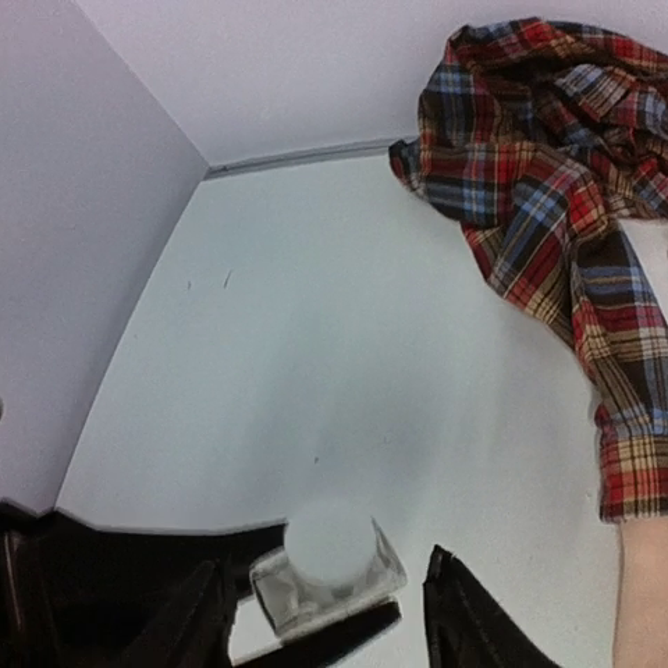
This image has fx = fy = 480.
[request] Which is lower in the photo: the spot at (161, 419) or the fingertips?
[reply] the fingertips
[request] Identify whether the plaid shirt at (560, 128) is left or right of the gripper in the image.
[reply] right
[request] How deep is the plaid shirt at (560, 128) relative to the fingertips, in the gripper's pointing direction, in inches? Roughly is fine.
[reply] 15
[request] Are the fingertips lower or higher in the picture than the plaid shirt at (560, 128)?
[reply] lower
